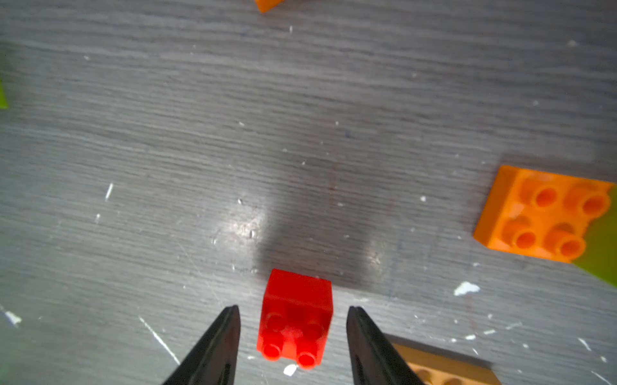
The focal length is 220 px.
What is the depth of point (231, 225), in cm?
10.8
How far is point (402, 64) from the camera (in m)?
0.08
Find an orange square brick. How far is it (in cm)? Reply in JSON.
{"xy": [543, 207], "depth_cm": 7.8}
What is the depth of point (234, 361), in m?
0.09
